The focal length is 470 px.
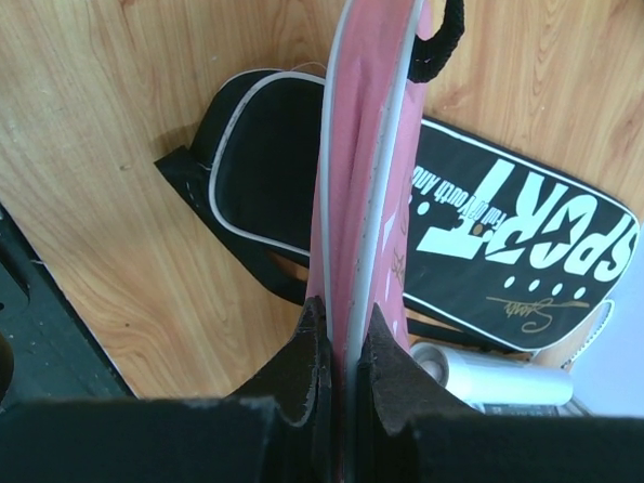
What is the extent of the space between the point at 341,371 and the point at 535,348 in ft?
2.184

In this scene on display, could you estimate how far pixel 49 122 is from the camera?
22.7 centimetres

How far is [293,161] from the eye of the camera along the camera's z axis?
0.930 ft

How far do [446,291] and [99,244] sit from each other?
1.083 feet

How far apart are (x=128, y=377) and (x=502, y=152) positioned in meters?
0.346

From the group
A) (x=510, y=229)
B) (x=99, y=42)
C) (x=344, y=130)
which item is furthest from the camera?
(x=510, y=229)

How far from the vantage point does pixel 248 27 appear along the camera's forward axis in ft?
0.803

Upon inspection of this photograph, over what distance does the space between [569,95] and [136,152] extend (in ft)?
1.207

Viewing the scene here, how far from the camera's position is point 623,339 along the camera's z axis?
0.824 meters

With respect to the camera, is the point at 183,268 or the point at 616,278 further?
the point at 616,278

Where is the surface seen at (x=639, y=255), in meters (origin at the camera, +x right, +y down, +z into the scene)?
(0.522, 0.022, 0.733)

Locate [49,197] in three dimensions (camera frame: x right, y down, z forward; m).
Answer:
(-0.138, -0.022, 0.246)

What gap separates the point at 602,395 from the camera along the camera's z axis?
36.57 inches

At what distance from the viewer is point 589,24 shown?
14.56 inches

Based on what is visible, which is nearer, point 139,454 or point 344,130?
point 139,454

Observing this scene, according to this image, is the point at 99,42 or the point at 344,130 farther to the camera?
the point at 99,42

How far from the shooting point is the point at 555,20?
34.7 centimetres

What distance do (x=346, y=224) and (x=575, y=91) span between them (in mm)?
403

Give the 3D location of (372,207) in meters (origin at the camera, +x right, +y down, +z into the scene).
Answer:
(0.011, -0.007, 0.099)

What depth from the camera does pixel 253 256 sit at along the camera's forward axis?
0.328 meters

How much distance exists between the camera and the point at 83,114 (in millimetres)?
232

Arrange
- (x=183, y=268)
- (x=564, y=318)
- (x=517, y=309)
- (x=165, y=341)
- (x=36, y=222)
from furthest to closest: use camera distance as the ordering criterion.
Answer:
(x=564, y=318), (x=517, y=309), (x=165, y=341), (x=183, y=268), (x=36, y=222)

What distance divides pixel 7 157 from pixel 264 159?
12.3cm
